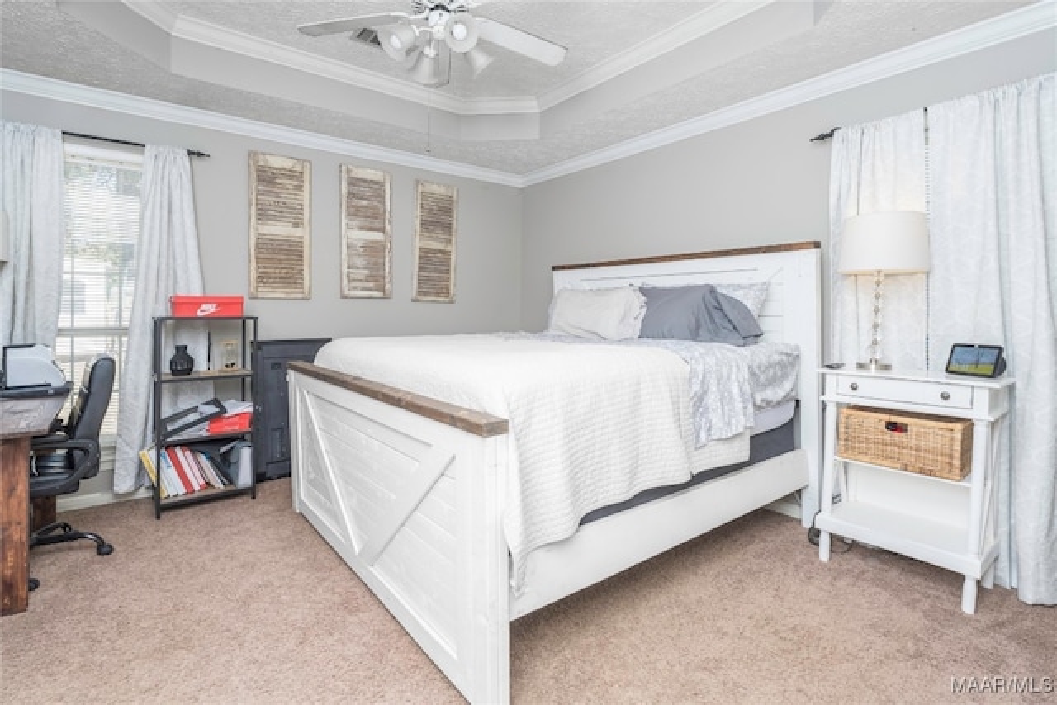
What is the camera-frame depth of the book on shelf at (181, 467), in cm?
311.1
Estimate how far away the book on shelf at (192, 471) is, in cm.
316.0
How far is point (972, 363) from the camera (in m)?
2.174
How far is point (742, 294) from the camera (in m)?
2.981
